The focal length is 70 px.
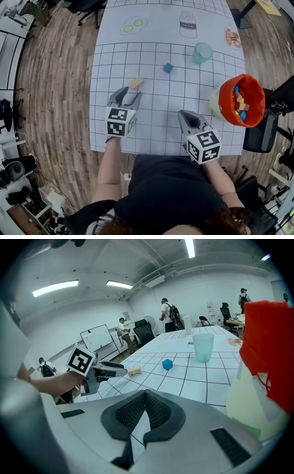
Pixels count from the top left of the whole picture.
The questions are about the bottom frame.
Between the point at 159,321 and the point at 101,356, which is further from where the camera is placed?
the point at 159,321

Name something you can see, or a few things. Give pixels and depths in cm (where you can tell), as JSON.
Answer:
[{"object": "container", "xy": [248, 405]}, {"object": "translucent teal cup", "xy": [203, 347], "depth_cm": 20.1}, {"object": "small blue cube", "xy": [166, 364], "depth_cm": 26.7}]

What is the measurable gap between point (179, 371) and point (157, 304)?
4058mm

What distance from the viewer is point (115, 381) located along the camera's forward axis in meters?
0.31

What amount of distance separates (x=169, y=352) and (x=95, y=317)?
361.3 centimetres

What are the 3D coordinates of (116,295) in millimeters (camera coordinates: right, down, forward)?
(-1595, -3217, 2855)

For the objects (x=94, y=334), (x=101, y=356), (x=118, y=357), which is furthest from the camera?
(x=118, y=357)

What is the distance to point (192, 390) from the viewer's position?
15.7 cm

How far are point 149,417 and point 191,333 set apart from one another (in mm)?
729

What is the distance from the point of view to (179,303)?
8.597ft

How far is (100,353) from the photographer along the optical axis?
8.866ft

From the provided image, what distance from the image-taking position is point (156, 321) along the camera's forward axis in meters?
3.66

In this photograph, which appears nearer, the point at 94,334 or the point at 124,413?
the point at 124,413

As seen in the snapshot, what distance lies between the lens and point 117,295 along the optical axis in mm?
2870

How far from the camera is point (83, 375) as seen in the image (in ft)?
0.47

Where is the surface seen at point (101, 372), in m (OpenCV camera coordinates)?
(-0.139, 0.054, 0.192)

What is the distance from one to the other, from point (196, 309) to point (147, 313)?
2586mm

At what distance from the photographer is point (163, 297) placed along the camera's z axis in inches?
112.32
